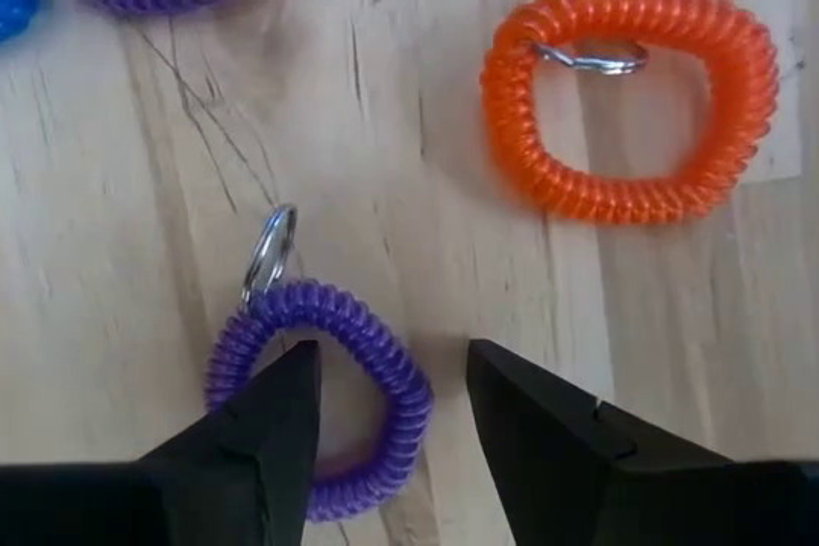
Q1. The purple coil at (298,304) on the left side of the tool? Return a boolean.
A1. true

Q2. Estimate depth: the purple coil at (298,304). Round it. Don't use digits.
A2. ten centimetres

